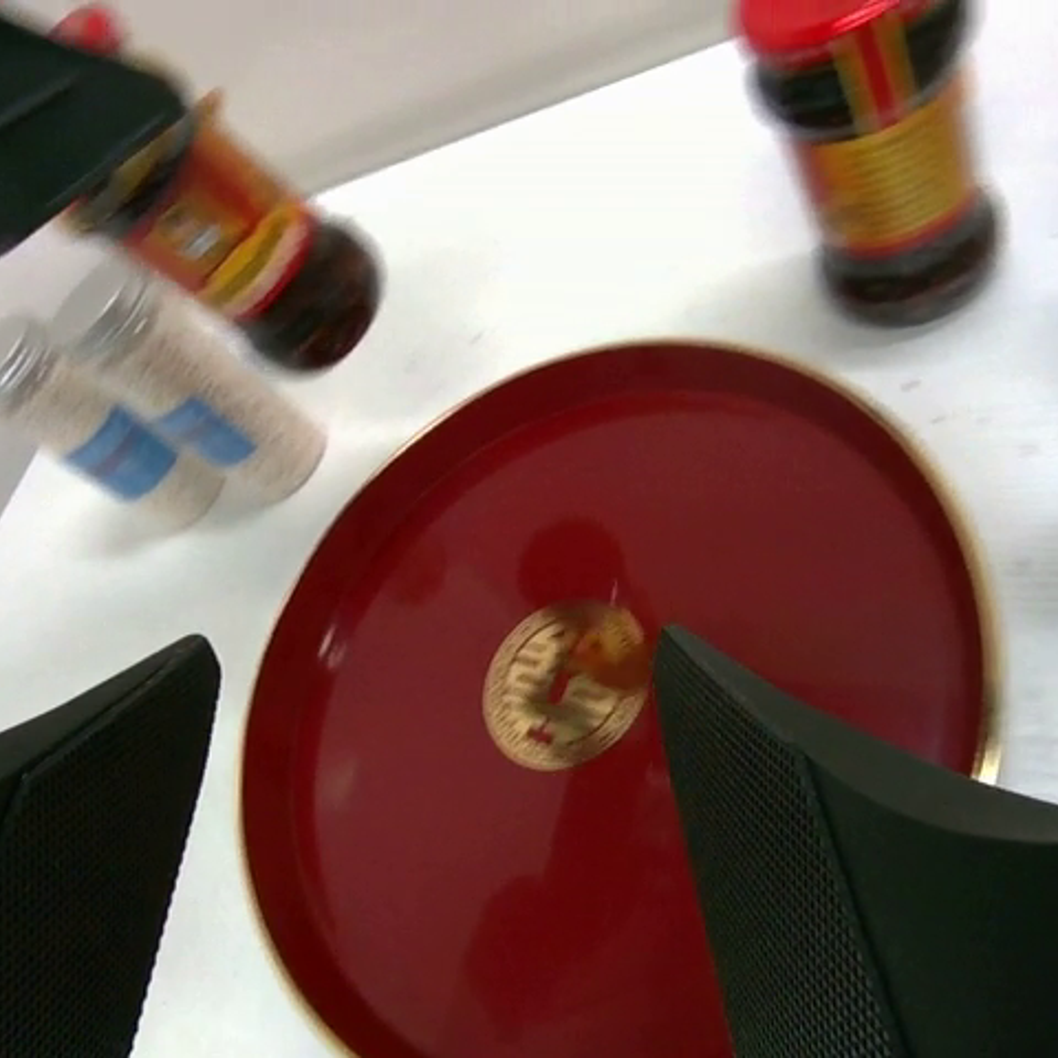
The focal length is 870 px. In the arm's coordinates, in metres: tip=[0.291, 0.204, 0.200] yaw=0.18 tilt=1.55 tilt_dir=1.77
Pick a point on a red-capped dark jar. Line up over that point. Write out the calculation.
Red-capped dark jar: pixel (862, 78)
Going straight down, the gripper lands at: (758, 897)
Gap right in the picture: about 0.113 m
Gap up in the picture: about 0.190 m
Picture right, in the arm's axes = (cos(yaw), sin(yaw)) = (cos(0.18), sin(0.18)) = (0.984, 0.179)
Picture up, in the arm's axes = (-sin(yaw), cos(yaw)) = (-0.179, 0.984)
Move = gap right * picture right + gap up * picture up = 0.113 * (0.984, 0.179) + 0.190 * (-0.179, 0.984) = (0.077, 0.207) m
Target = tip + move = (0.291, 0.204) + (0.077, 0.207) = (0.368, 0.411) m
Distance to move = sqrt(0.077^2 + 0.207^2) = 0.221 m
Lined up already (within 0.02 m)? 0.221 >= 0.02, so no
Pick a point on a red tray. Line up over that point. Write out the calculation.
Red tray: pixel (466, 847)
Going straight down, the gripper lands at: (758, 897)
Gap right in the picture: about -0.105 m
Gap up in the picture: about 0.035 m
Picture right, in the arm's axes = (cos(yaw), sin(yaw)) = (cos(0.18), sin(0.18)) = (0.984, 0.179)
Picture up, in the arm's axes = (-sin(yaw), cos(yaw)) = (-0.179, 0.984)
Move = gap right * picture right + gap up * picture up = -0.105 * (0.984, 0.179) + 0.035 * (-0.179, 0.984) = (-0.110, 0.016) m
Target = tip + move = (0.291, 0.204) + (-0.110, 0.016) = (0.181, 0.220) m
Distance to move = sqrt((-0.110)^2 + 0.016^2) = 0.111 m
Lined up already (within 0.02 m)? 0.111 >= 0.02, so no
